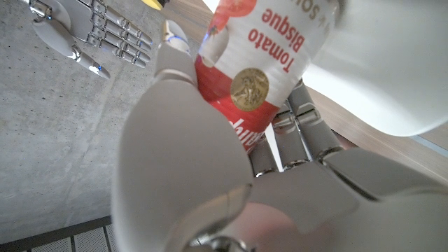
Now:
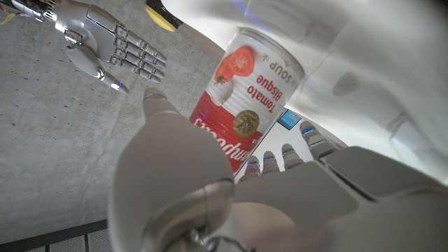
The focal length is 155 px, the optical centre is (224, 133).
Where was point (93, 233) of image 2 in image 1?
[80, 235]
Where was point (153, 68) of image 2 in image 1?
[137, 51]
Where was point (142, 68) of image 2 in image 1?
[125, 50]
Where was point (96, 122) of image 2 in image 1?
[80, 116]
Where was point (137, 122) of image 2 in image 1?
[124, 116]
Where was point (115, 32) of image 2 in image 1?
[91, 6]
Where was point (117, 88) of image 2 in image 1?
[97, 72]
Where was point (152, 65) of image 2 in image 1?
[136, 47]
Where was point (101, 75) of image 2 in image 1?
[76, 55]
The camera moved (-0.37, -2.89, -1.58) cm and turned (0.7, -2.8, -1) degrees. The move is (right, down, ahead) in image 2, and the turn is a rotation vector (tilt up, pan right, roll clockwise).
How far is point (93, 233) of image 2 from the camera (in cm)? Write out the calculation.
In image 1: (80, 235)
Lens distortion: small, but non-square pixels can throw off triangulation
Estimated depth ≈ 129.1 cm
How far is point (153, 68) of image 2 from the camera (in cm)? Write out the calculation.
In image 1: (137, 51)
Lens distortion: small, but non-square pixels can throw off triangulation
Estimated depth ≈ 40.9 cm
